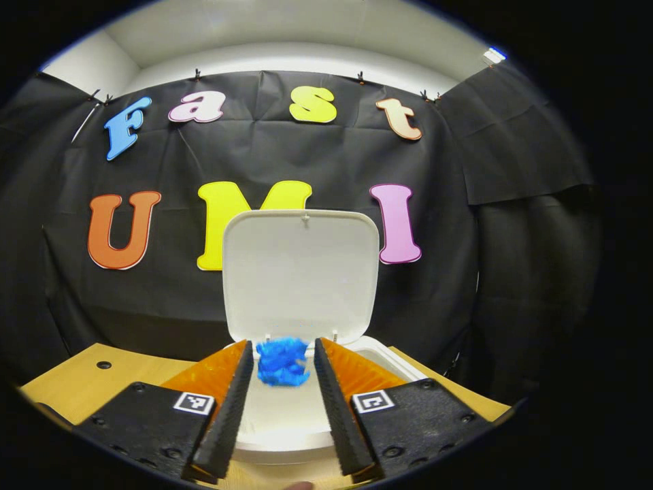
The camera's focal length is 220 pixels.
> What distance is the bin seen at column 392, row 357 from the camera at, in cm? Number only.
22.1
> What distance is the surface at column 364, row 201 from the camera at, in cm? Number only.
73.6
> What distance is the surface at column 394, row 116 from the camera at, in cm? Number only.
79.8
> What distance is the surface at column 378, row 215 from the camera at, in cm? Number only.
72.8
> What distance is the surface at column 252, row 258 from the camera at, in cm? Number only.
23.9
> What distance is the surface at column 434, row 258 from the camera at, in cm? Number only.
74.3
